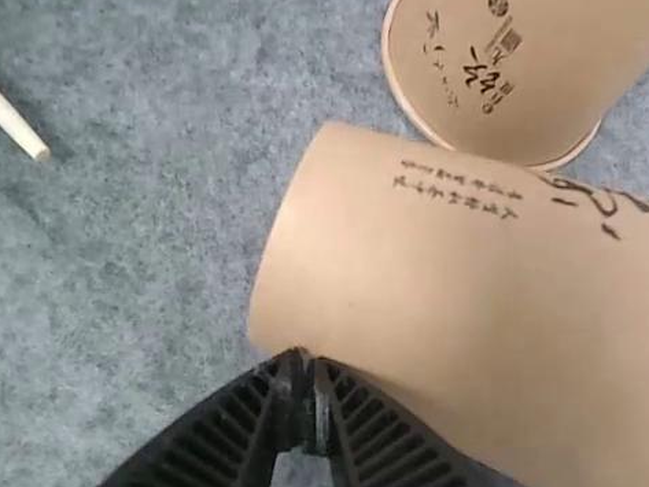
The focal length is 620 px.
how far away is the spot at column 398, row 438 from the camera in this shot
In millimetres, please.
104 millimetres
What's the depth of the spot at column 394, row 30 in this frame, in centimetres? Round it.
18 centimetres
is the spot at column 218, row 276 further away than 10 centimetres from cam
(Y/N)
Y
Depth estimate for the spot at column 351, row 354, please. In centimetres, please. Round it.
12 centimetres
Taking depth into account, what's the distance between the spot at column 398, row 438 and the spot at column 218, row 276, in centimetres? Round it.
7 centimetres
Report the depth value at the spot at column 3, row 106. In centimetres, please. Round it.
15 centimetres
